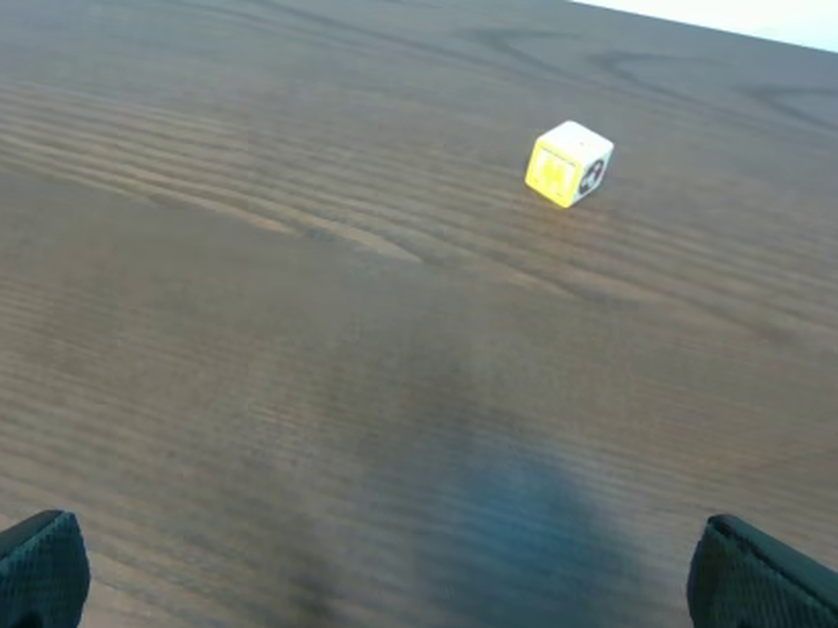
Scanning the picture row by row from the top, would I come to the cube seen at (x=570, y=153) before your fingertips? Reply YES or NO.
YES.
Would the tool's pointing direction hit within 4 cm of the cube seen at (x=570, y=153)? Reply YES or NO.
NO
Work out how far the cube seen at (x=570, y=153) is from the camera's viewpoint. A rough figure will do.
34 cm.
